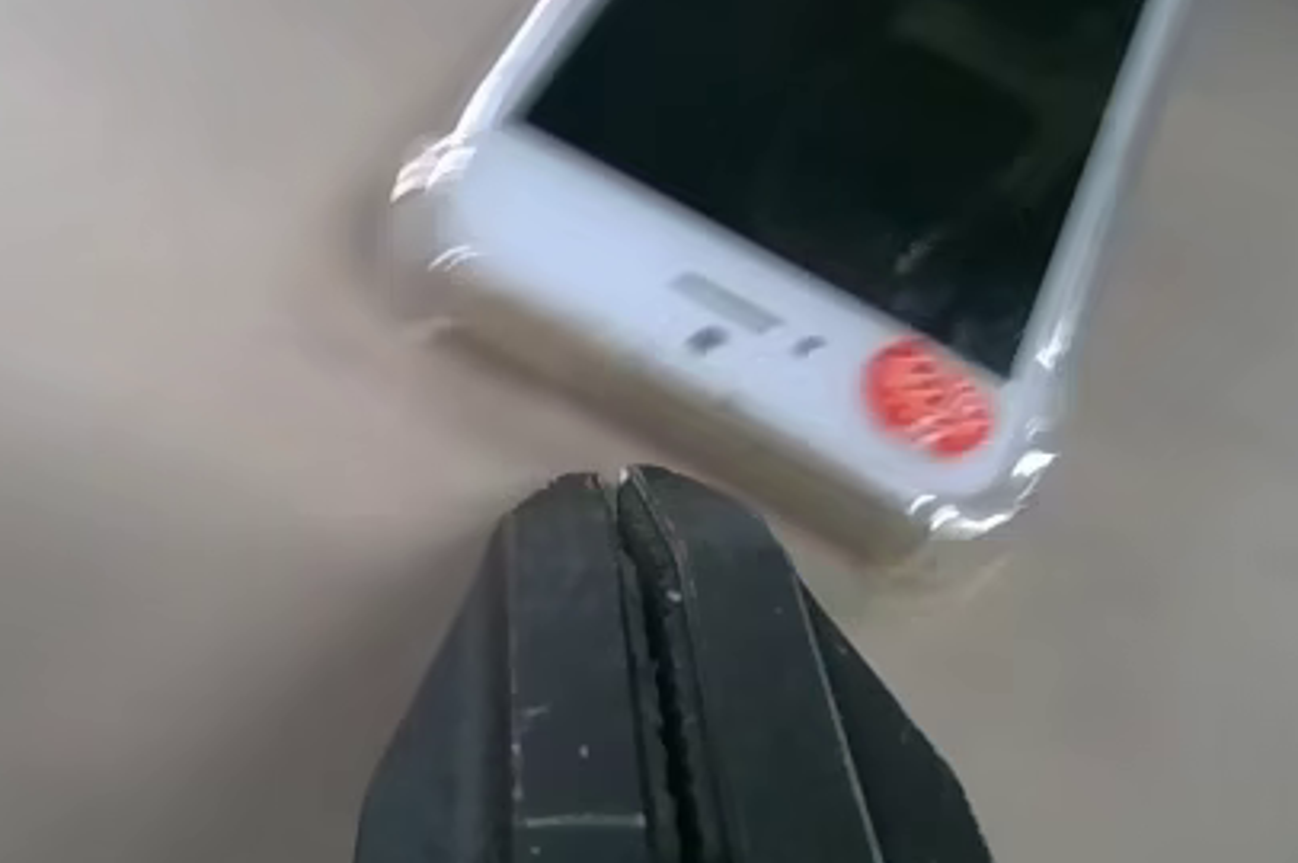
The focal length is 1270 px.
The camera sees the small red sticker at pixel <928, 391> at a depth of 4.3 in.
To grasp the small red sticker at pixel <928, 391>, the gripper must open about 0.5 in.
